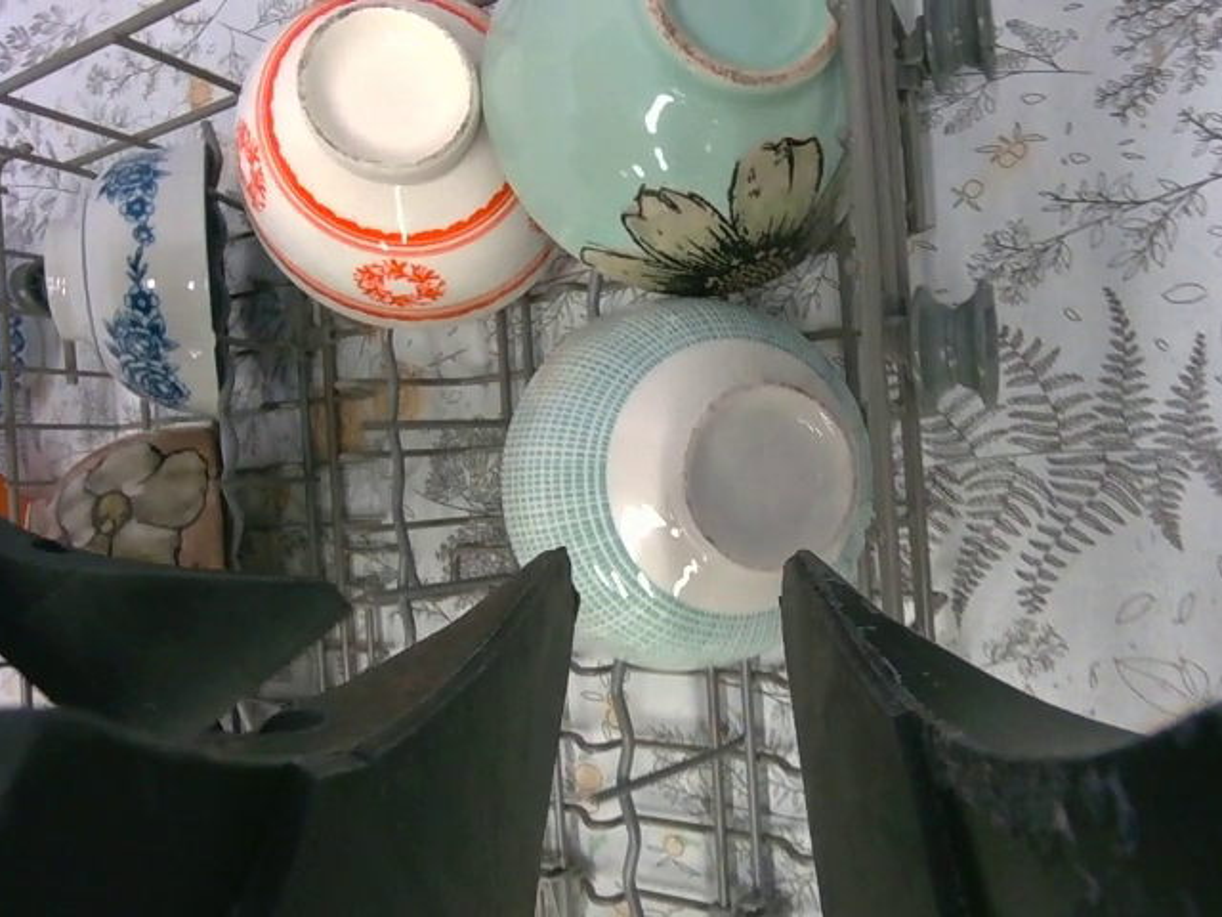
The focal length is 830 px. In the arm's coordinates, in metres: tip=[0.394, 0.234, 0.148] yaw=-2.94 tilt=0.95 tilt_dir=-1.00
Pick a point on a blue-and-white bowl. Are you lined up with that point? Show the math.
Blue-and-white bowl: pixel (686, 449)
Where the gripper would land if lowered straight down: (871, 518)
Error right in the image ≈ -0.019 m
Error up in the image ≈ 0.022 m
Image right, in the arm's axes = (cos(yaw), sin(yaw)) = (cos(-2.94), sin(-2.94)) = (-0.980, -0.200)
Image up, in the arm's axes = (-sin(yaw), cos(yaw)) = (0.200, -0.980)
Move = error right × image right + error up × image up = -0.019 × (-0.980, -0.200) + 0.022 × (0.200, -0.980) = (0.023, -0.018) m
Goal = tip + move = (0.394, 0.234) + (0.023, -0.018) = (0.417, 0.216) m
Length of the move = √(0.023² + (-0.018)²) = 0.029 m
Lined up (within 0.02 m)? 0.029 ≥ 0.02, so no
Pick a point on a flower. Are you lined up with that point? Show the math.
Flower: pixel (128, 505)
Where the gripper would land if lowered straight down: (871, 518)
Error right in the image ≈ -0.261 m
Error up in the image ≈ 0.003 m
Image right, in the arm's axes = (cos(yaw), sin(yaw)) = (cos(-2.94), sin(-2.94)) = (-0.980, -0.200)
Image up, in the arm's axes = (-sin(yaw), cos(yaw)) = (0.200, -0.980)
Move = error right × image right + error up × image up = -0.261 × (-0.980, -0.200) + 0.003 × (0.200, -0.980) = (0.256, 0.049) m
Goal = tip + move = (0.394, 0.234) + (0.256, 0.049) = (0.650, 0.283) m
Length of the move = √(0.256² + 0.049²) = 0.261 m
Lined up (within 0.02 m)? 0.261 ≥ 0.02, so no
